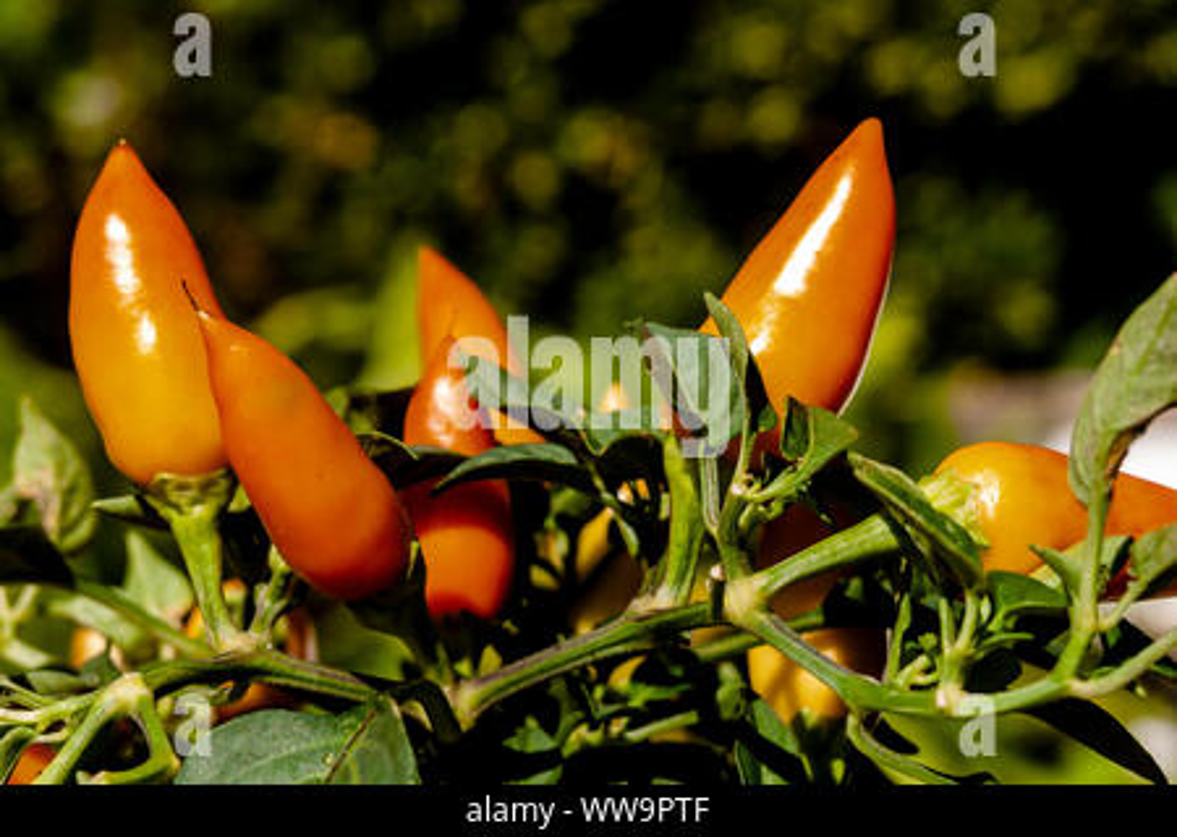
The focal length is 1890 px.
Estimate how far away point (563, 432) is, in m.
0.237
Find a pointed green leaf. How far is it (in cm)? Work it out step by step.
Position in the image: (53, 479)
Edges: (22, 401), (79, 547)
Apparent size = √((79 − 22)² + (547 − 401)²) = 157 px
Actual size ≈ 2.5 cm
Distance = focal length × actual size / apparent size = 1890 × 2.5 / 157 = 30.1 cm
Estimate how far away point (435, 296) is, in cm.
28.7
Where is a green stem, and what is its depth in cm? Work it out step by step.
Position in the image: (576, 655)
Edges: (451, 702), (710, 602)
Apparent size = √((710 − 451)² + (702 − 602)²) = 278 px
Actual size ≈ 3.4 cm
Distance = focal length × actual size / apparent size = 1890 × 3.4 / 278 = 23.1 cm
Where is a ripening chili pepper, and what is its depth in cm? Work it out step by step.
Position in the image: (142, 325)
Edges: (116, 147), (163, 472)
Apparent size = √((163 − 116)² + (472 − 147)²) = 328 px
Actual size ≈ 4.1 cm
Distance = focal length × actual size / apparent size = 1890 × 4.1 / 328 = 23.6 cm
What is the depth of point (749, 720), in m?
0.243
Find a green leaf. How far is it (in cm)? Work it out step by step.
Position in the image: (307, 749)
Edges: (184, 762), (409, 744)
Apparent size = √((409 − 184)² + (762 − 744)²) = 226 px
Actual size ≈ 2.6 cm
Distance = focal length × actual size / apparent size = 1890 × 2.6 / 226 = 21.7 cm
